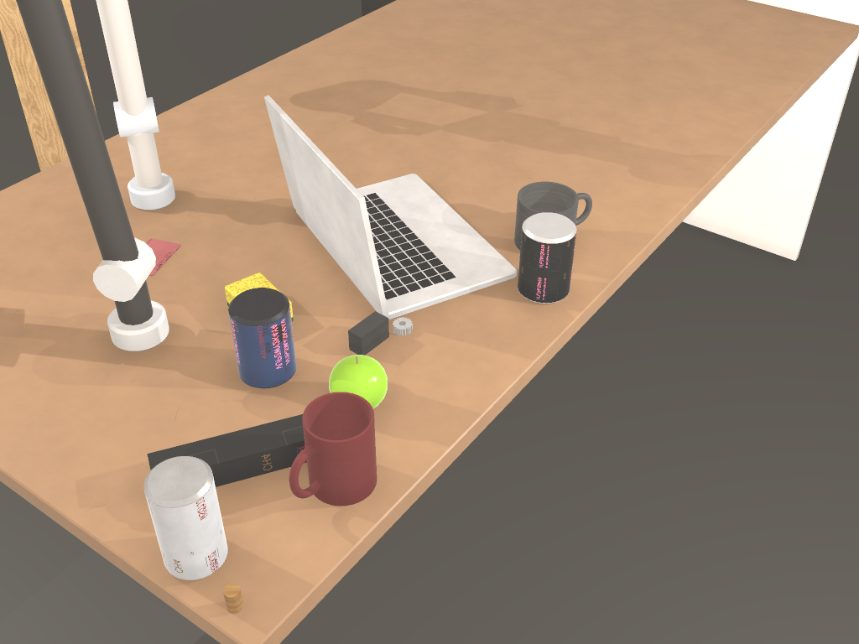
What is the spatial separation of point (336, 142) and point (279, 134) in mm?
315

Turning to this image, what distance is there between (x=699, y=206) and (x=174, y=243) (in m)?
1.643

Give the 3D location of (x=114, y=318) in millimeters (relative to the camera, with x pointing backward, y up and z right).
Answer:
(-1260, 5, -416)

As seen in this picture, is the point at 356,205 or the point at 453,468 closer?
the point at 356,205

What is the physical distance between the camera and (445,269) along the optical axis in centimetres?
138.6

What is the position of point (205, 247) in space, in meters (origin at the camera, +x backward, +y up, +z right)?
(-1.450, 0.113, -0.341)

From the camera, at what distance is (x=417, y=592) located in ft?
5.664

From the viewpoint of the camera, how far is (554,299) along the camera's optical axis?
1.338 m

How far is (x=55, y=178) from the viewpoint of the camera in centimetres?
160.8

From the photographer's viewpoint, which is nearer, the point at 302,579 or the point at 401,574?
the point at 302,579

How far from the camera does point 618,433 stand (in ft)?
6.691

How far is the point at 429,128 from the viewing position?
1.752 m

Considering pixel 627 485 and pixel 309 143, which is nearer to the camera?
pixel 309 143

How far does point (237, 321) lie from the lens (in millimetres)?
1142

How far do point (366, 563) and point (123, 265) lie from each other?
2.724 ft

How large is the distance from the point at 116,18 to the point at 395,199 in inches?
19.30

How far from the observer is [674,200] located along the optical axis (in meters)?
1.561
